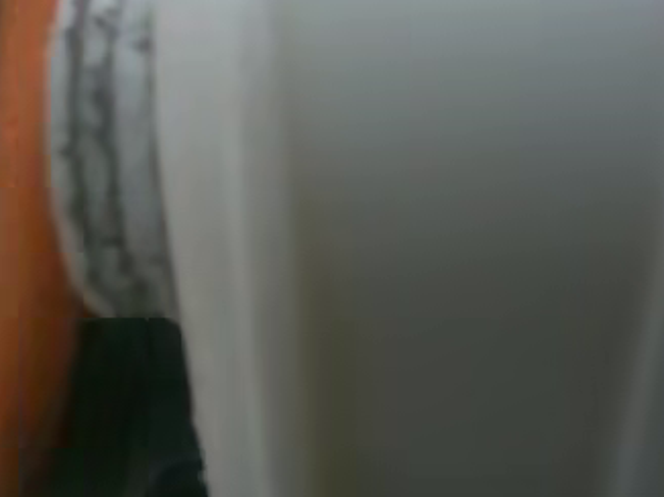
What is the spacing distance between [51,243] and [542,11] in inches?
1.50

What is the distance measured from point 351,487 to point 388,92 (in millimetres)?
27

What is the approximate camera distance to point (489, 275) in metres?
0.050

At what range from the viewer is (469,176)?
47 mm

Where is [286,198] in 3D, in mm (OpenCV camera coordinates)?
(-3, -3, 47)

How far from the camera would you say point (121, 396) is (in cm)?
6.1

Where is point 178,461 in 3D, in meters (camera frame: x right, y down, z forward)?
(-0.011, 0.015, 0.060)

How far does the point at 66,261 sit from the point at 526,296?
0.103ft

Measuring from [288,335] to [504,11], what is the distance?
0.077 feet

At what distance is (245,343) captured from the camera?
0.169 feet

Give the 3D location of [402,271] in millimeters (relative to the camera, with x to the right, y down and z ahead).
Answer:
(4, 1, 49)

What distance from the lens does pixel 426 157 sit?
0.153 ft

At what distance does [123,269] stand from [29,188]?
11 mm

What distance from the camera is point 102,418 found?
0.201ft

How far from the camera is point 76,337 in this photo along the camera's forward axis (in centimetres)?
6.3

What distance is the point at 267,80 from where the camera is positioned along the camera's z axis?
0.149ft

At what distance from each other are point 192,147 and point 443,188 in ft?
0.050

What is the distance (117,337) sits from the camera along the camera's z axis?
0.202 feet
